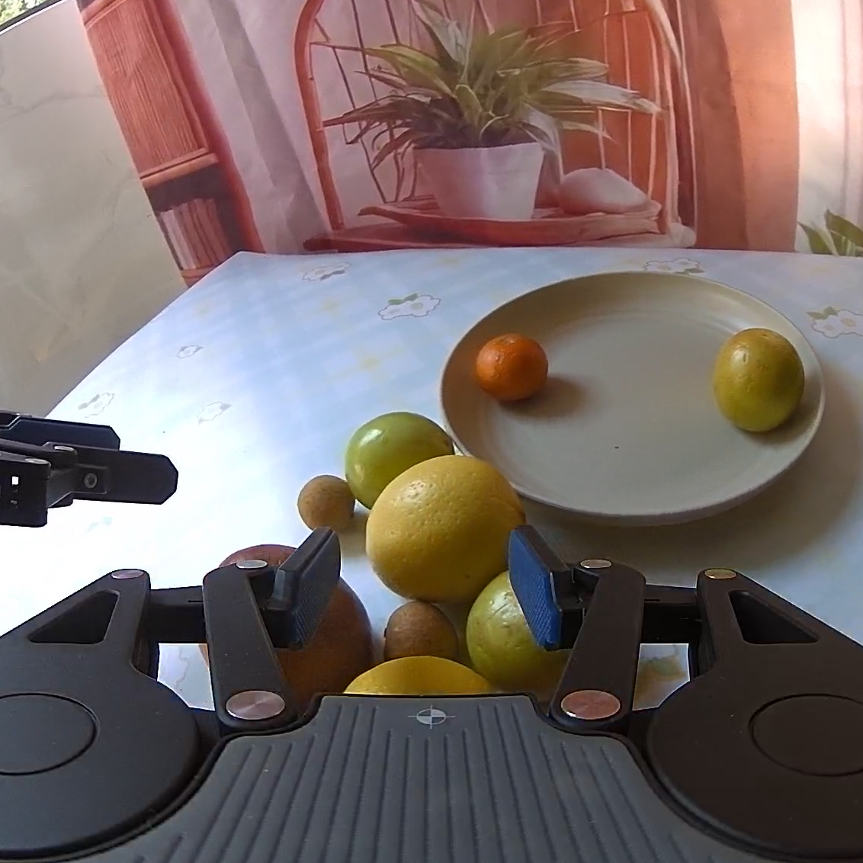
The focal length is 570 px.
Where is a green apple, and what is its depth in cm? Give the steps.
Position in the image: (393, 441)
Edge pixels: (347, 479), (433, 422)
Apparent size = sqrt((433 - 347)^2 + (479 - 422)^2) = 103 px
Real size: about 4.6 cm
Distance from the camera = focal length * real size / apparent size = 570 * 4.6 / 103 = 25.5 cm
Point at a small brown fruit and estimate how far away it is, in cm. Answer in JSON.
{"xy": [418, 627], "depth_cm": 18.6}
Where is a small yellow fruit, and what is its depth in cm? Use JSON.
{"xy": [410, 675], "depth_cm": 14.7}
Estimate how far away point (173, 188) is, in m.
0.71
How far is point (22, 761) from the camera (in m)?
0.04
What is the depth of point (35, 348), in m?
0.90
